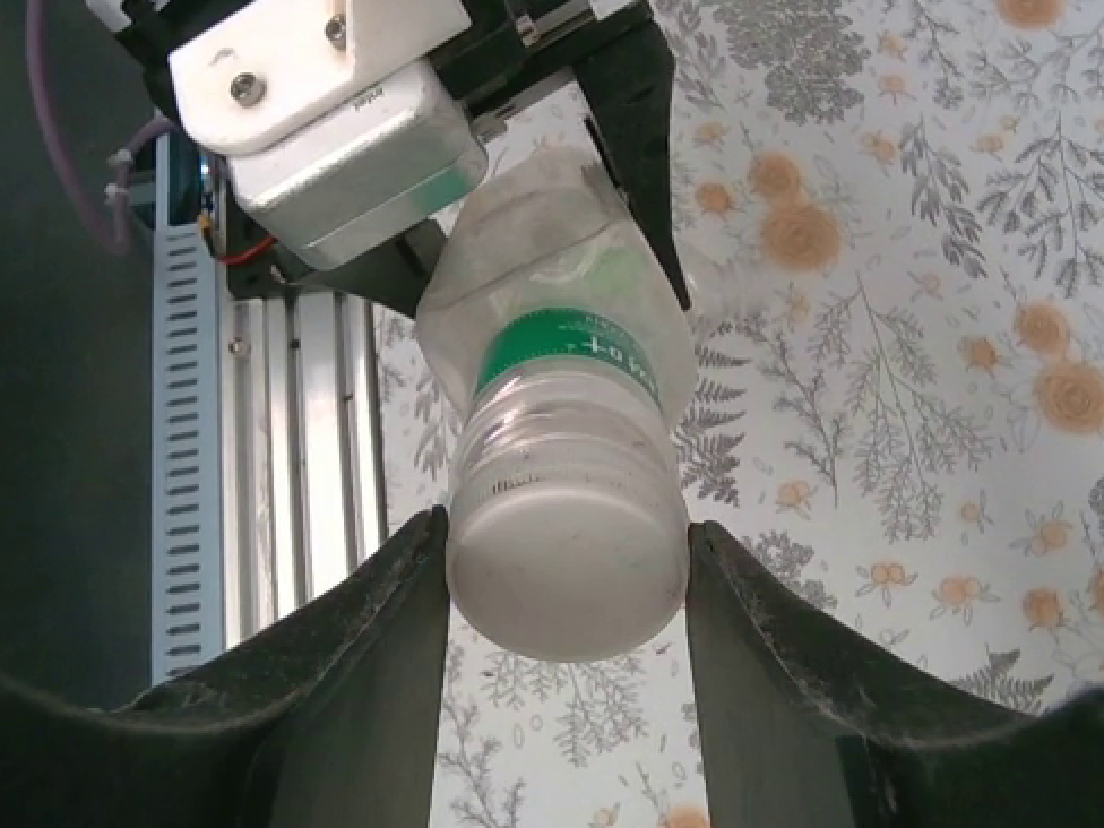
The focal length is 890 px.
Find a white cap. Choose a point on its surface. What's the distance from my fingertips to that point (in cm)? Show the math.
Where the fingertips would meet: pixel (570, 538), depth ~ 14.9 cm
White cap: pixel (568, 528), depth ~ 13.4 cm
Forward = object depth - fingertip depth = 13.4 - 14.9 = -1.5 cm
Right of the fingertips ~ 0.0 cm
Down from the fingertips ~ -0.3 cm
Total distance = sqrt(forward**2 + right**2 + down**2) = sqrt((-1.5)**2 + 0.0**2 + (-0.3)**2) = 1.5 cm
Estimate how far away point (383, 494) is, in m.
0.494
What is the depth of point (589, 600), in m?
0.141
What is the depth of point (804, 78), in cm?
55.2
